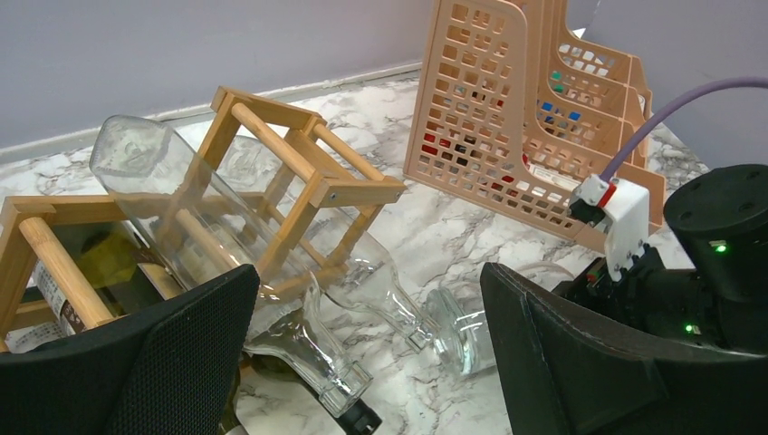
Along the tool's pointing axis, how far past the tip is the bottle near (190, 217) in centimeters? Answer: 9.7 cm
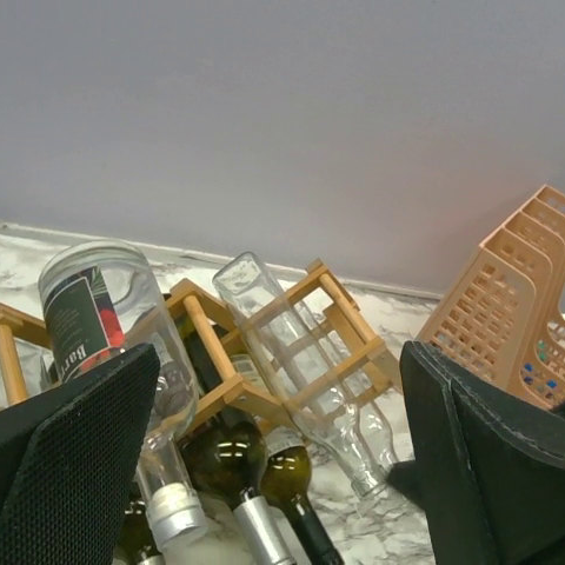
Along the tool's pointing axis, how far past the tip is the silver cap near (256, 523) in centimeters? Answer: 3.6 cm
